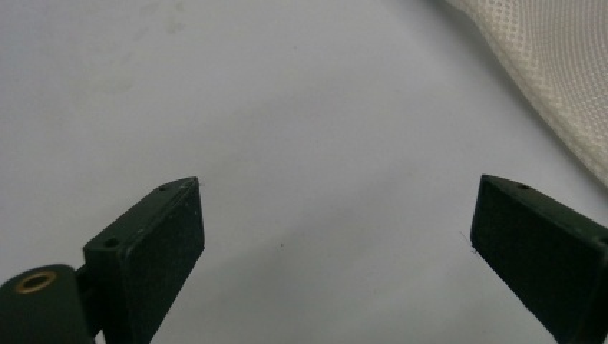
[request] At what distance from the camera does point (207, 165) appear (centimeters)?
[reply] That's 16.5 centimeters.
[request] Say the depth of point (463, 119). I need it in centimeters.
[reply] 16.9 centimeters from the camera.
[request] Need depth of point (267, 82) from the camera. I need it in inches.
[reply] Close to 7.4 inches.
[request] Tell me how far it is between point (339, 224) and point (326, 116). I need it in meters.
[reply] About 0.062 meters apart.
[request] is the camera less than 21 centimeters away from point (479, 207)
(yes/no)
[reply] yes
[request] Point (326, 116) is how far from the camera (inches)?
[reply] 6.9 inches from the camera.
